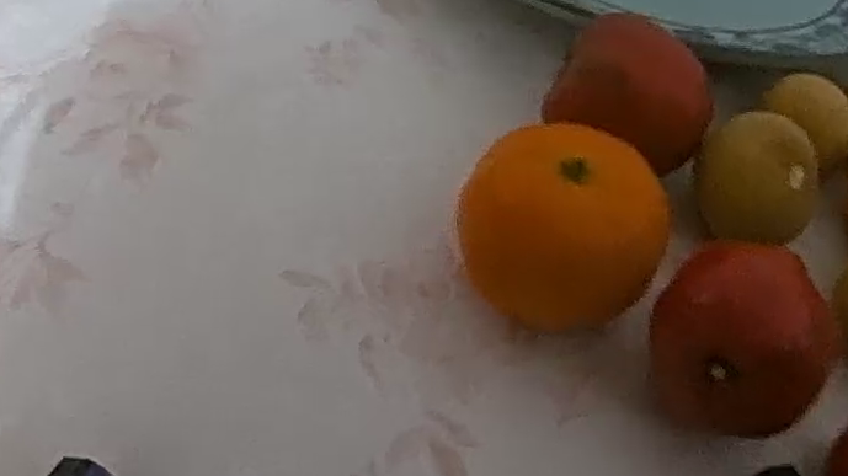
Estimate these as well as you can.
For an observer opposite the camera and looking at it, does the red fruit seen at column 739, row 336 appear to the left of the large orange seen at column 561, row 219?
(A) yes
(B) no
Answer:
(A)
If this photo were rotated 180 degrees, which would then sit nearer the bottom edge, the red fruit seen at column 739, row 336 or the large orange seen at column 561, row 219?
(A) the red fruit
(B) the large orange
Answer:
(B)
Which is safer from a crop that removes the top part of the photo, the red fruit seen at column 739, row 336 or the large orange seen at column 561, row 219?
(A) the red fruit
(B) the large orange
Answer:
(A)
Suppose the red fruit seen at column 739, row 336 leans over sideways onto the large orange seen at column 561, row 219. Which side of the red fruit seen at column 739, row 336 should be propped, right or left, camera's view?
(A) right
(B) left
Answer:
(B)
